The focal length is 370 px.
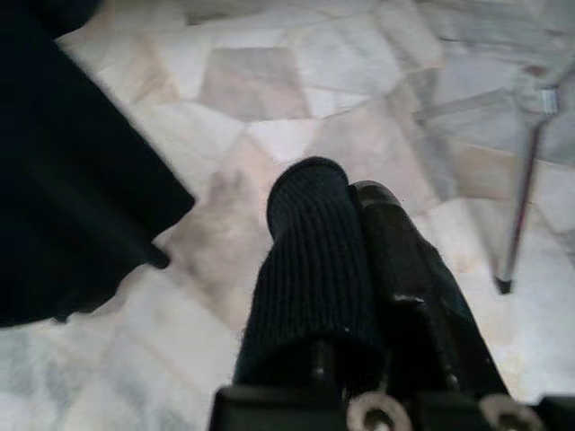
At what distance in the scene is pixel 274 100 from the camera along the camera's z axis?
36.42 inches

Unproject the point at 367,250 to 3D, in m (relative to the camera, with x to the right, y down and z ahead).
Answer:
(0.014, 0.007, 0.064)

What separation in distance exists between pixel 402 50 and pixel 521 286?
65.4cm

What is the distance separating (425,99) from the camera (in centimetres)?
90.2

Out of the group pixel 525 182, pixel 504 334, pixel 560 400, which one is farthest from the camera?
pixel 504 334

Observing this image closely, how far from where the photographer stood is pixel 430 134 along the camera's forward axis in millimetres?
861

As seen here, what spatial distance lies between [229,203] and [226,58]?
17.25 inches

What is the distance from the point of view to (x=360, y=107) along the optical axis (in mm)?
902

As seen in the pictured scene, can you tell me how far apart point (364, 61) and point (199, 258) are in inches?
26.04

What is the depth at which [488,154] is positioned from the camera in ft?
2.734

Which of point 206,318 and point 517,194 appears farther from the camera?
point 206,318

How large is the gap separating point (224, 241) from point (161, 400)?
0.320 meters

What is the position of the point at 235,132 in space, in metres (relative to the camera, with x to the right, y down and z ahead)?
(-0.126, -0.196, 0.891)

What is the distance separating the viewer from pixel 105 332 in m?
0.714

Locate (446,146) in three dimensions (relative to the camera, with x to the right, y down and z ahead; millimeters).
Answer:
(372, -154, 846)

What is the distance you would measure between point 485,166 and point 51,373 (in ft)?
3.273

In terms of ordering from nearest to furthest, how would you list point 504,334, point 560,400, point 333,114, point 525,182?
1. point 560,400
2. point 525,182
3. point 504,334
4. point 333,114

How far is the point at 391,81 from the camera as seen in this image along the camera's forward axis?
0.930 meters

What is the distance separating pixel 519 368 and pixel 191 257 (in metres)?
0.656

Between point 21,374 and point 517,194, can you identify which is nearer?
point 517,194

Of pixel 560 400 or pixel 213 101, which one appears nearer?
pixel 560 400

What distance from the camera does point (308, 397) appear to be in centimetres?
5.8

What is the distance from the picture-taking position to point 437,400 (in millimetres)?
61
